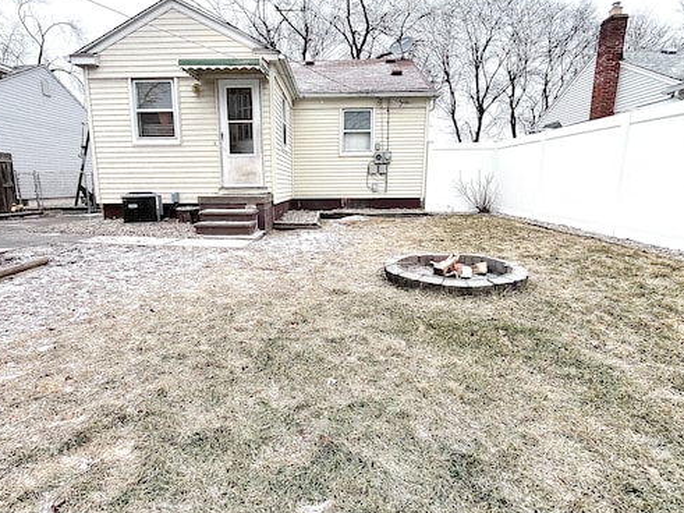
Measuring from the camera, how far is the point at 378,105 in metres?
10.9

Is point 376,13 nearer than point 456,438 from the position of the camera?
No

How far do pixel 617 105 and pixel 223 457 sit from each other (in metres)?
15.2

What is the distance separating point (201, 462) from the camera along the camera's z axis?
1.58 metres

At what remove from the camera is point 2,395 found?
199 cm

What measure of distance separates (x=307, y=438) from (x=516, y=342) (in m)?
1.70

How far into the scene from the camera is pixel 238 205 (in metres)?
7.40

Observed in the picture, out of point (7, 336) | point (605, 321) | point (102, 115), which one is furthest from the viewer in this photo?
point (102, 115)

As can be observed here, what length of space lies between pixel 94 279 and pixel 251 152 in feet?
14.9

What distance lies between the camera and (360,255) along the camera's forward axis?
18.4ft

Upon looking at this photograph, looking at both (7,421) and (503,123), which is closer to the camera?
(7,421)

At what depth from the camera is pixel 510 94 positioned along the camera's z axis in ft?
77.9

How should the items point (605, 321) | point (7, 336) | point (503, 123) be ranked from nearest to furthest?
point (7, 336)
point (605, 321)
point (503, 123)

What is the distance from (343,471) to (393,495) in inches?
8.2

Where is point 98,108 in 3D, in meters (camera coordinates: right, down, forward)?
(-4.92, -2.99, 7.82)

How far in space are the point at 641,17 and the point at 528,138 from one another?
2160cm

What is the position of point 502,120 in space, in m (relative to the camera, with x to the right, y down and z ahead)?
(9.38, -8.02, 24.62)

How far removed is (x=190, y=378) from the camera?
224 centimetres

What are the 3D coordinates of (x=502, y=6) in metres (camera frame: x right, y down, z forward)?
(8.30, -13.08, 21.84)

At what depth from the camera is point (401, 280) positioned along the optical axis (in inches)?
159

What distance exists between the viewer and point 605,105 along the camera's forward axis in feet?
38.3

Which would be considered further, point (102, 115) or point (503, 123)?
point (503, 123)

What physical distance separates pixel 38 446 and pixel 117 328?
138 centimetres
